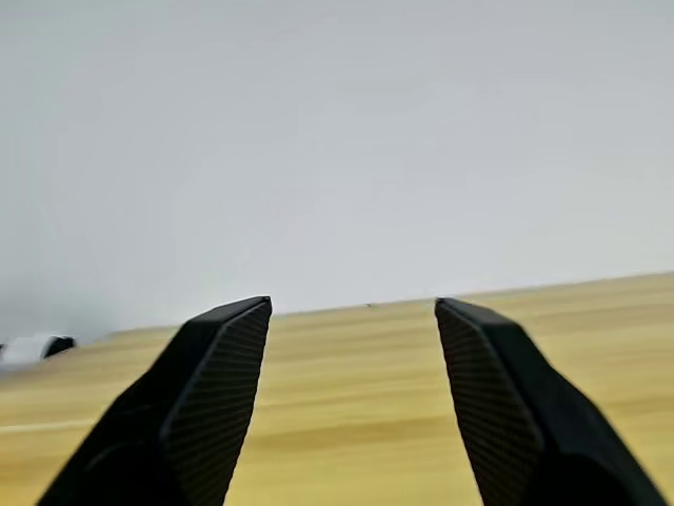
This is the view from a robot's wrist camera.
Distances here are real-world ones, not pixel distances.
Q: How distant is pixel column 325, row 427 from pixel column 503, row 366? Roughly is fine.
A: Best guess: 31 cm.
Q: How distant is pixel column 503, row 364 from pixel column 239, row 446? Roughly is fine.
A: Best guess: 7 cm.
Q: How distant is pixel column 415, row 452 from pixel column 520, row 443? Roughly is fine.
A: Best guess: 26 cm.
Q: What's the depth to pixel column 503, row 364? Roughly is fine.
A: Estimated at 6 cm.
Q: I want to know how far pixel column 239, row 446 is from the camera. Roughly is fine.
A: 8 cm or so.
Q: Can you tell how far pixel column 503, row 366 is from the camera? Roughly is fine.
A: 6 cm or so.
